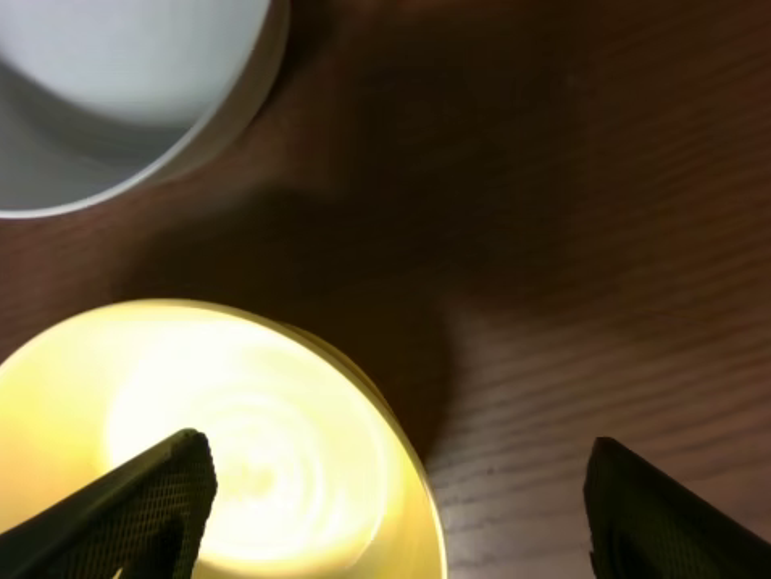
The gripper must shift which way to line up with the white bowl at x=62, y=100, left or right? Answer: Left.
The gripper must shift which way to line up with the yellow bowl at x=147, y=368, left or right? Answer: Left.
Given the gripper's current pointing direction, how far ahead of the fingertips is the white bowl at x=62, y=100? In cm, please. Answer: Around 9.3 cm.
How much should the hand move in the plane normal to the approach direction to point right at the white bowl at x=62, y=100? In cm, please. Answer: 10.0 cm to the left, 5.7 cm up.
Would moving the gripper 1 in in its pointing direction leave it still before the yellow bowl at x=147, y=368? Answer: Yes.
